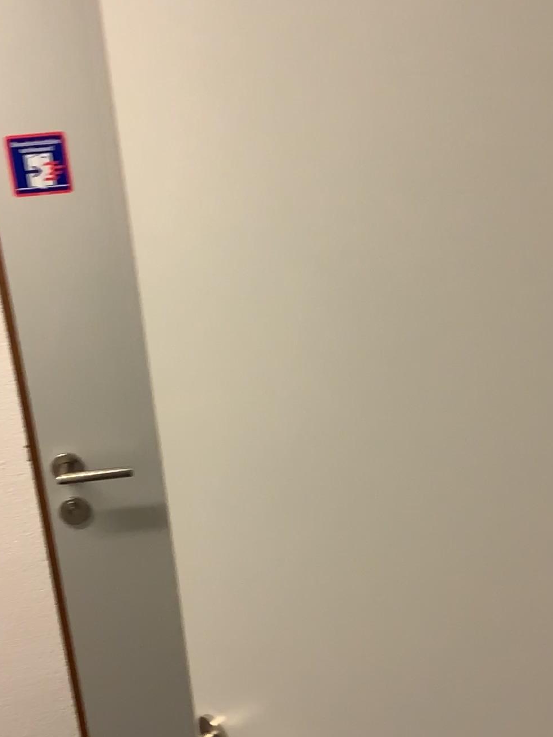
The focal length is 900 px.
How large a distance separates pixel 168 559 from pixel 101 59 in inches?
34.2

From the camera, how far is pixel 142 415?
5.14ft

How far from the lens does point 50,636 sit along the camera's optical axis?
6.43 feet

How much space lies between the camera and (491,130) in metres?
0.46

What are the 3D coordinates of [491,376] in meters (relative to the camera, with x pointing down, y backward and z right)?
(0.00, -0.50, 0.12)

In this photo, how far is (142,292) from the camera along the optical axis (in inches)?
30.1

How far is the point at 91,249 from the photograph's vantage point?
1453 mm

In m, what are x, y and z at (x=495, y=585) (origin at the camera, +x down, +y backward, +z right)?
(0.13, -0.54, 0.13)

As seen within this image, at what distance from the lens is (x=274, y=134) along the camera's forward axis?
0.59m

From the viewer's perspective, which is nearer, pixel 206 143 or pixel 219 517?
pixel 206 143

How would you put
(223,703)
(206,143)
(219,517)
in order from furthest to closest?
1. (223,703)
2. (219,517)
3. (206,143)

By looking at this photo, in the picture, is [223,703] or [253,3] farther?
[223,703]

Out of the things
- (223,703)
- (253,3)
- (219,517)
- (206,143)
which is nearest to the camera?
(253,3)

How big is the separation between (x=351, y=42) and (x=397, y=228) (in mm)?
110

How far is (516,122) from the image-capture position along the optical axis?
445mm

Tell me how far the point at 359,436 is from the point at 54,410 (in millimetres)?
1018

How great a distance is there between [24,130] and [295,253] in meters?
0.90

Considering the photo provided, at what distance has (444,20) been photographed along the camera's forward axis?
0.46 metres

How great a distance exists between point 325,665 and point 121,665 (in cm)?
109

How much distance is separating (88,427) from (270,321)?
0.97 meters

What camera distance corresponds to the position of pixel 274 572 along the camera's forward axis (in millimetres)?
730

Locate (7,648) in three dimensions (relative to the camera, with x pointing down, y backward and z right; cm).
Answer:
(61, -195, -58)
